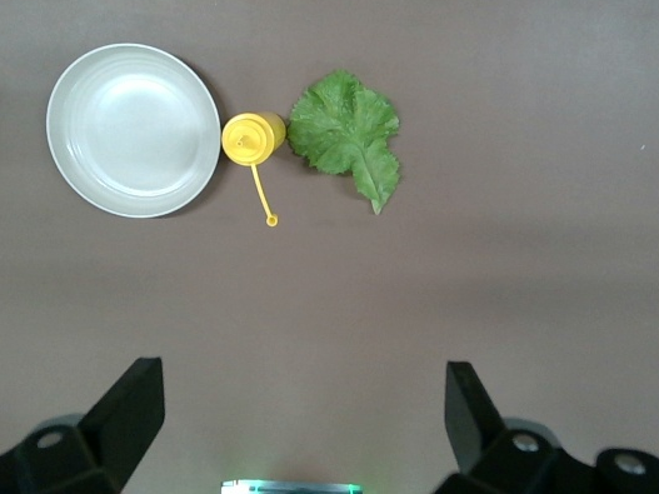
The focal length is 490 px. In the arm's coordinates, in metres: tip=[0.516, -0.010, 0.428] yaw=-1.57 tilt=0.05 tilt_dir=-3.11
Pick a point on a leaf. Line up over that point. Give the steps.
Leaf: pixel (344, 121)
Where the gripper would land: (327, 184)
Offset right in the image ~ 0.021 m
Offset up in the image ~ 0.075 m
Image right, in the arm's axes = (cos(yaw), sin(yaw)) = (cos(-1.57), sin(-1.57)) = (0.001, -1.000)
Image up, in the arm's axes = (-sin(yaw), cos(yaw)) = (1.000, 0.001)
Move = offset right * image right + offset up * image up = 0.021 * (0.001, -1.000) + 0.075 * (1.000, 0.001) = (0.075, -0.021) m
New position = tip + move = (0.516, -0.010) + (0.075, -0.021) = (0.591, -0.031) m
Length of the move = sqrt(0.075**2 + (-0.021)**2) = 0.078 m
Already lined up (within 0.02 m)? 0.078 >= 0.02, so no
